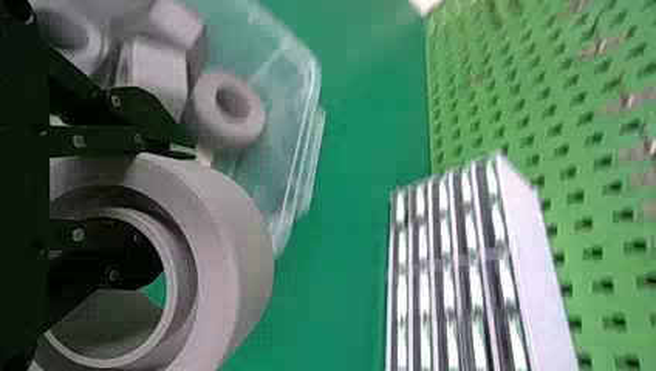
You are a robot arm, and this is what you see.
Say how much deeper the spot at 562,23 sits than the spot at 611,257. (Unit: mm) 243
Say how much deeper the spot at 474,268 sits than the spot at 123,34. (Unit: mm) 130
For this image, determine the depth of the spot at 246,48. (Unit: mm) 411
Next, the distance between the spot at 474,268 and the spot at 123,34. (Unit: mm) 513
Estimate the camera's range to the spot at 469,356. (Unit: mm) 422
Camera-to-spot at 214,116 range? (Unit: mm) 393
